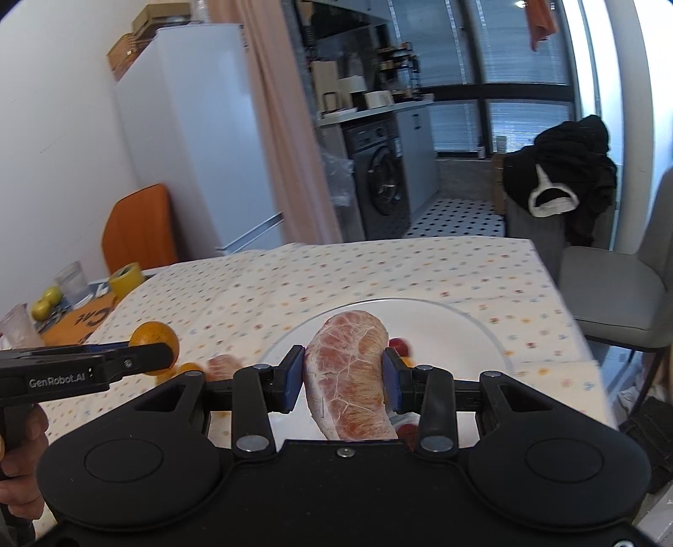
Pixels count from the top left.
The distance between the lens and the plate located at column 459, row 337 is 25 cm.
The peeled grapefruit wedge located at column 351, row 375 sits 12 cm from the camera.
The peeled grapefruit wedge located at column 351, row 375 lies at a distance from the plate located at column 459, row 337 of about 16 cm.
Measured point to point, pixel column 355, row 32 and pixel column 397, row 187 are 164 cm apart.
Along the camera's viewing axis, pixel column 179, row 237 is 116 cm out.
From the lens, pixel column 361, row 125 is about 160 cm away.
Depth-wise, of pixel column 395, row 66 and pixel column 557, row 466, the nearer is pixel column 557, row 466.
